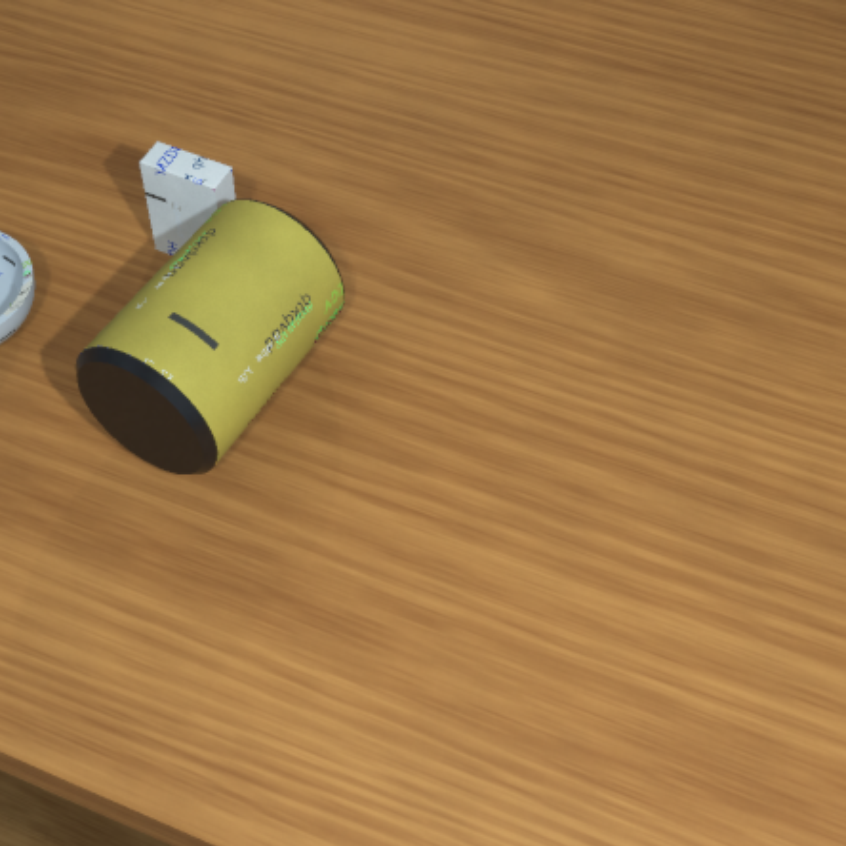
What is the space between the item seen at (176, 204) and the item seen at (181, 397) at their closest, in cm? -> 0.7
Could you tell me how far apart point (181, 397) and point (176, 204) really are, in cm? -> 14.0
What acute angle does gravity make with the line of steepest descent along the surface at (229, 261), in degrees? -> 86
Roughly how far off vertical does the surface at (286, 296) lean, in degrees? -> 41
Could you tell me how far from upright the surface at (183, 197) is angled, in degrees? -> 0
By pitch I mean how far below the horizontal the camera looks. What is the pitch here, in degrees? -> 53
